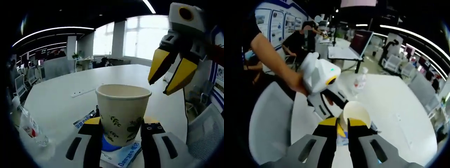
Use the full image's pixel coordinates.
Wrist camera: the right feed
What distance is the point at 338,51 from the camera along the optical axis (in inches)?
24.64

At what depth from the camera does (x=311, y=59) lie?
0.118m

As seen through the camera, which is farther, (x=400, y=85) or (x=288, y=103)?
(x=400, y=85)

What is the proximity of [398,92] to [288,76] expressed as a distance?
78.0 centimetres

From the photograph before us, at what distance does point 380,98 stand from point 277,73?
55.8cm

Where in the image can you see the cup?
[356, 113]

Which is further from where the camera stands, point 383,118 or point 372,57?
point 372,57

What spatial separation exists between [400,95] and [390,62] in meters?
1.993

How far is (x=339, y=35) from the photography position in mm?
2869

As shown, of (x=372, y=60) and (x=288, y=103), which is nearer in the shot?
(x=288, y=103)

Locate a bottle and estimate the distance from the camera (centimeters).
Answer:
(359,82), 37.5 centimeters

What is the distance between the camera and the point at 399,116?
348 mm

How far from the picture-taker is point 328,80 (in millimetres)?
134

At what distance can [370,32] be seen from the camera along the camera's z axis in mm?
426

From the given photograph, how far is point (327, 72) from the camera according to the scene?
129 millimetres

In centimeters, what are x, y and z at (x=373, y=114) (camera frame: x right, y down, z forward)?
(17.2, 15.9, 35.2)

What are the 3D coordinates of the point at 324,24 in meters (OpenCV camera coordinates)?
(-1.017, -3.597, 3.232)

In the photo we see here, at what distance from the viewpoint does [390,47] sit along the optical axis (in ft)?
7.391

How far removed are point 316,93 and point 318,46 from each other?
5.797ft
